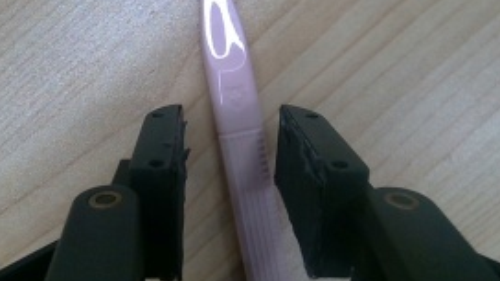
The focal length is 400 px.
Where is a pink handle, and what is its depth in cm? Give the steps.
Position in the image: (236, 146)
Opposite edges: (221, 149), (263, 142)
Apparent size = sqrt((263 - 221)**2 + (149 - 142)**2) = 43 px
True size ~ 1.2 cm
Distance from the camera = focal length * true size / apparent size = 400 * 1.2 / 43 = 11.2 cm
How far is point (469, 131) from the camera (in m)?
0.122
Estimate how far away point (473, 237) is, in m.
0.128
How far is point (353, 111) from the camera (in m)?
0.119
